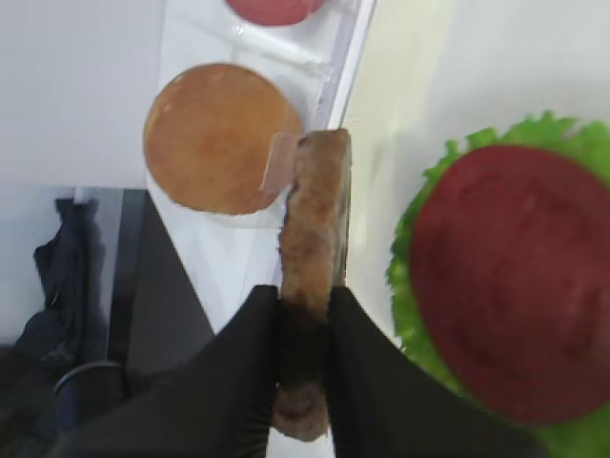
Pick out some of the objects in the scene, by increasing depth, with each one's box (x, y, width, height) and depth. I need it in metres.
green toy lettuce: [387, 112, 223, 346]; 0.126 m
dark red round slice: [410, 146, 200, 279]; 0.142 m
brown round bun: [144, 64, 159, 151]; 0.272 m
clear plastic tray: [160, 0, 214, 130]; 0.303 m

